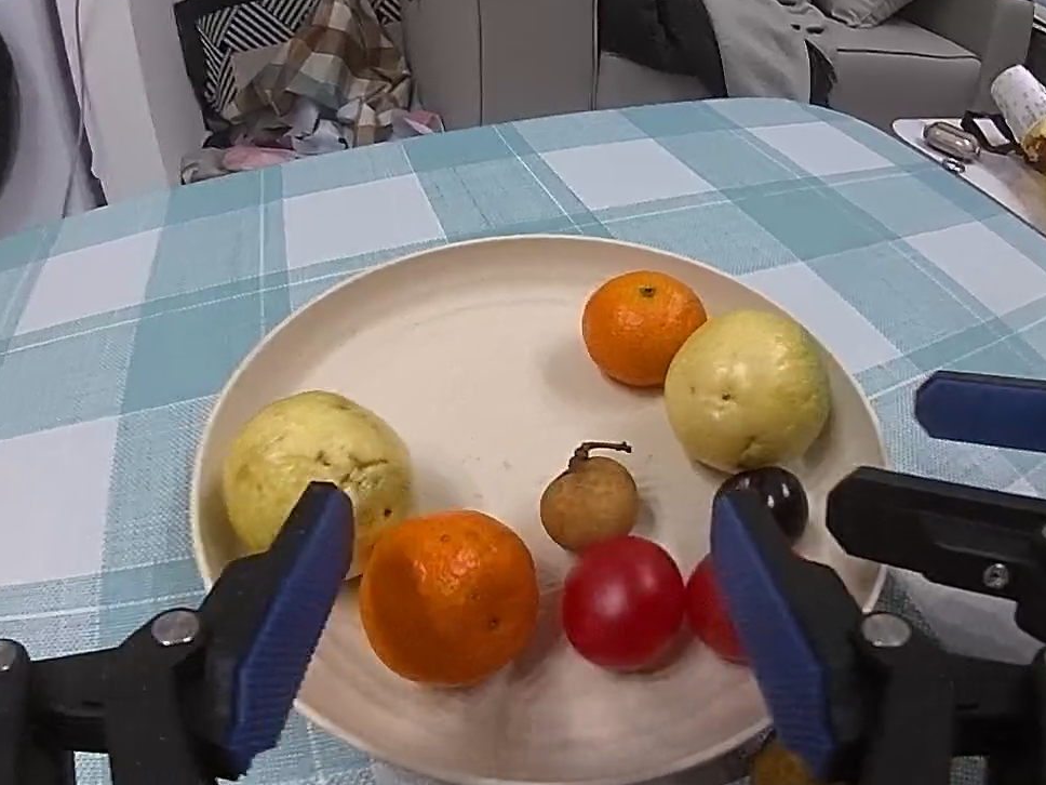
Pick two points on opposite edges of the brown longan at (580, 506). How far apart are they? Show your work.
Actual size ≈ 2.6 cm
Edge pixels: (541, 523), (636, 483)
Size in the image = √((636 − 541)² + (523 − 483)²) = 103 px
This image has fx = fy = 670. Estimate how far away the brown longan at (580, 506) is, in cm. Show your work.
Distance = focal length × actual size / size in the image = 670 × 2.6 / 103 = 16.9 cm
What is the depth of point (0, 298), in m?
0.28
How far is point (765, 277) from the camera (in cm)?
28.3
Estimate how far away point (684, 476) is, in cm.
19.3
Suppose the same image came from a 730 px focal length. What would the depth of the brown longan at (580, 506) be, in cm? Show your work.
Distance = focal length × actual size / size in the image = 730 × 2.6 / 103 = 18.4 cm
